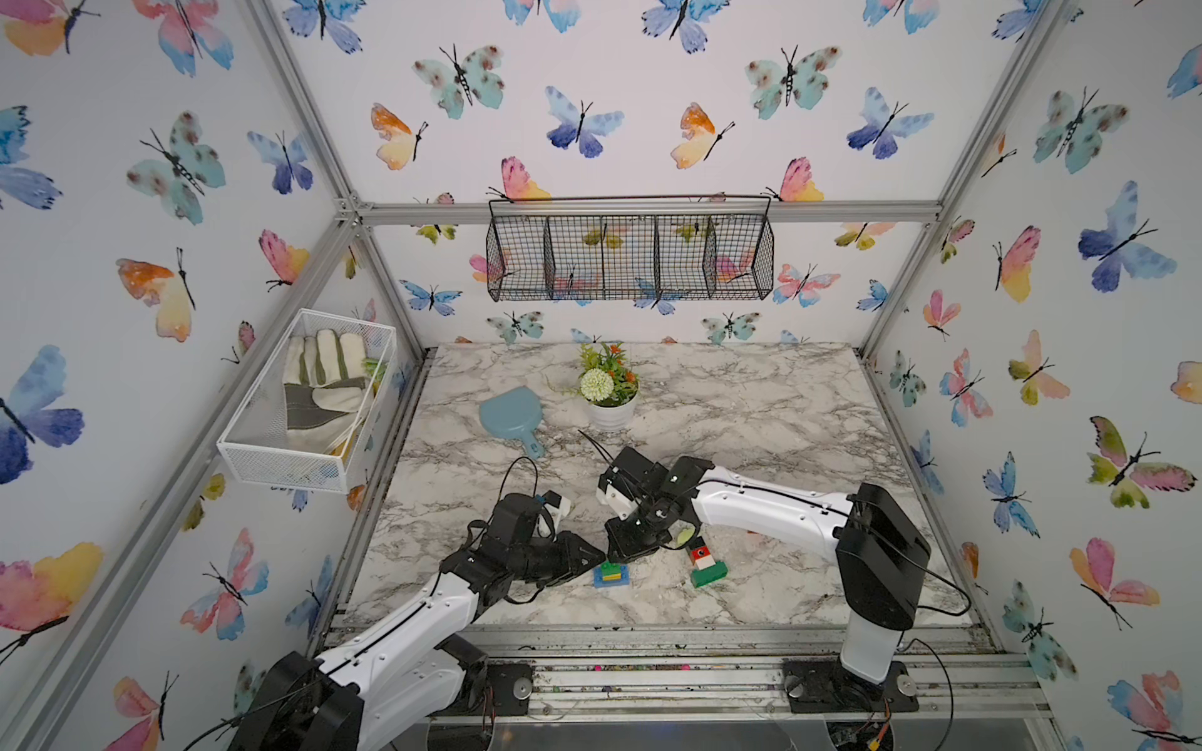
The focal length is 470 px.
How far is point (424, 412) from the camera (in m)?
1.112
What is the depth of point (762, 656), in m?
0.798
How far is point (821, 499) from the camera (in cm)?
51.4
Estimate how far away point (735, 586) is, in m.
0.863
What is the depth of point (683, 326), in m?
1.226
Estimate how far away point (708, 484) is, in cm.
57.8
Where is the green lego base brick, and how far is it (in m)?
(704, 576), 0.852 m
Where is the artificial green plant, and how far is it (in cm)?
(605, 380), 93.3 cm
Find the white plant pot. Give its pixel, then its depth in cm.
(603, 416), 103.2 cm
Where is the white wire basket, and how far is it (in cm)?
(329, 392), 76.7 cm
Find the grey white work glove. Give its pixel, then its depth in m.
(329, 392), 0.767 m
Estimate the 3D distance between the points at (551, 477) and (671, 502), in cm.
45.9
